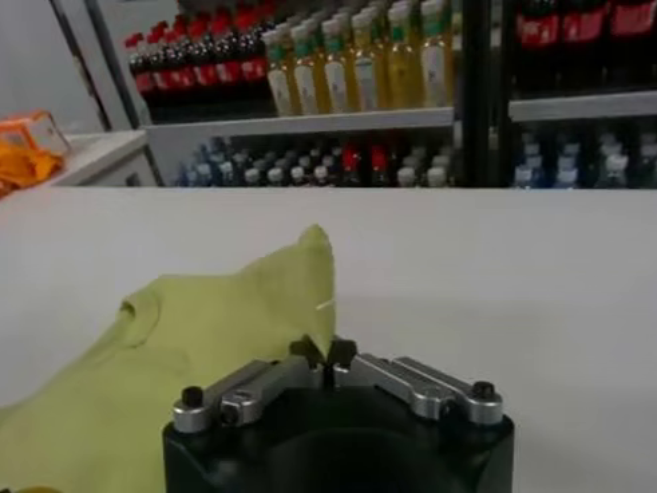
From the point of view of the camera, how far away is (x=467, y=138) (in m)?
0.858

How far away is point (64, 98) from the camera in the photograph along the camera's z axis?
7.066ft

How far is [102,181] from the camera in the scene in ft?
2.960

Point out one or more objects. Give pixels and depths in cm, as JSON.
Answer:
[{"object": "shirt", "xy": [188, 351], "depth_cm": 33.7}]

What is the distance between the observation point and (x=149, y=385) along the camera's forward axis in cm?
31.3

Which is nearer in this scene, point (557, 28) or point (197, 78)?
point (557, 28)

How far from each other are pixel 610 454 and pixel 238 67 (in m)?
1.063

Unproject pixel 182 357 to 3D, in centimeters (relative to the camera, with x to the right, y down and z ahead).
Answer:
(-11.2, 8.4, 33.3)

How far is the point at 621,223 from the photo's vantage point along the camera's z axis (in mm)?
384

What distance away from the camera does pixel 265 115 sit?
1107 mm

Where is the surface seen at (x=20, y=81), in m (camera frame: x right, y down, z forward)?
(-1.590, -0.851, 2.222)

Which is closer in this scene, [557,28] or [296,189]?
[296,189]

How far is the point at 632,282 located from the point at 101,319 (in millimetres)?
440

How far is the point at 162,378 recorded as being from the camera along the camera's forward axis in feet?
1.032

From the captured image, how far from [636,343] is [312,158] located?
1.032 meters

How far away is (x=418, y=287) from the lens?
14.29 inches

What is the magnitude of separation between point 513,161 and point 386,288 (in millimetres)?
791

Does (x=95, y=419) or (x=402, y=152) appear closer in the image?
(x=95, y=419)
